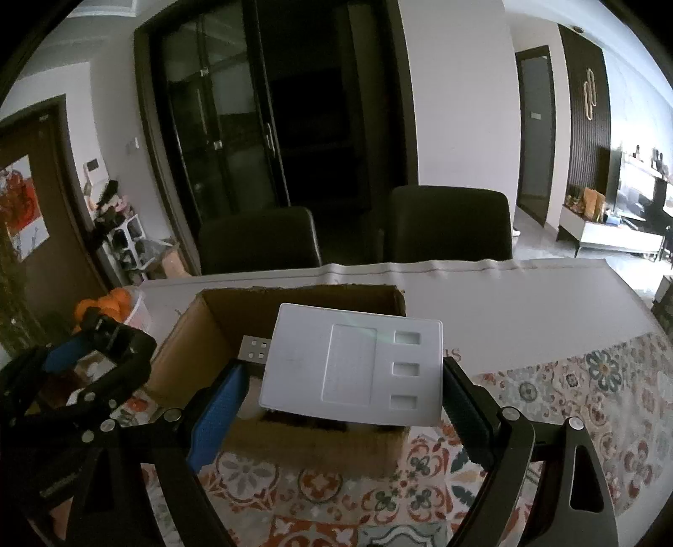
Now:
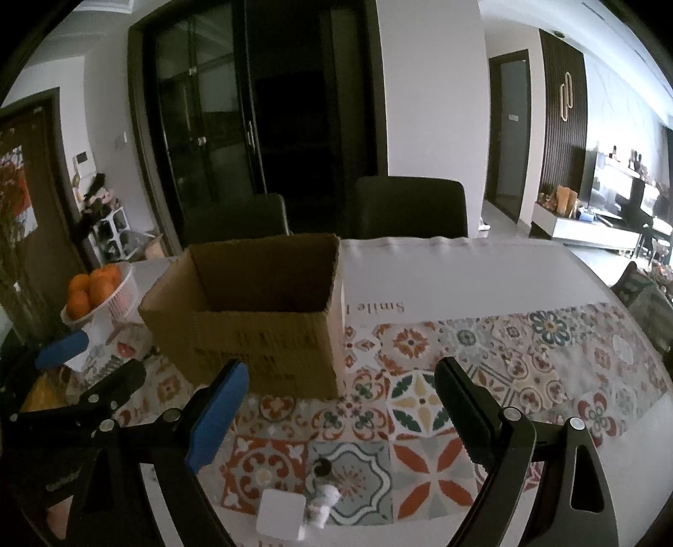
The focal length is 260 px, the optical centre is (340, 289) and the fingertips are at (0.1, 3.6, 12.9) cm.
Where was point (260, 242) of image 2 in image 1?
[293, 292]
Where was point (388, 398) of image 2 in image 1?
[447, 473]
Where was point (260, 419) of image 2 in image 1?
[300, 499]
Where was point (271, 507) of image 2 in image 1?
out of view
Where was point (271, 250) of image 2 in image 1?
[308, 300]
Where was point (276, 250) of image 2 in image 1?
[316, 300]
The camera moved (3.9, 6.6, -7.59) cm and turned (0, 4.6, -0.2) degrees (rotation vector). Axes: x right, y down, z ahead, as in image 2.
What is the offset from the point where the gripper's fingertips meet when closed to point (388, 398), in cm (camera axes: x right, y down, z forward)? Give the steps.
In image 1: (447, 473)
Lens distortion: too large to triangulate
Estimated depth: about 29.8 cm
Right of the camera: about 5.9 cm
Down from the camera: about 13.4 cm
From the fingertips = (right, down, depth) - fingertips = (5.9, 13.4, 29.8) - (0.1, 3.6, 12.9) = (5.8, 9.8, 16.9) cm
Between the fingers? no
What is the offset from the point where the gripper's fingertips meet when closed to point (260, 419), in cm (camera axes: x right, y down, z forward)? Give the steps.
In image 1: (300, 499)
Lens distortion: too large to triangulate
Estimated depth: about 28.2 cm
Right of the camera: about -9.9 cm
Down from the camera: about 16.0 cm
From the fingertips = (right, down, depth) - fingertips = (-9.9, 16.0, 28.2) - (0.1, 3.6, 12.9) = (-10.0, 12.4, 15.3) cm
Between the fingers? no
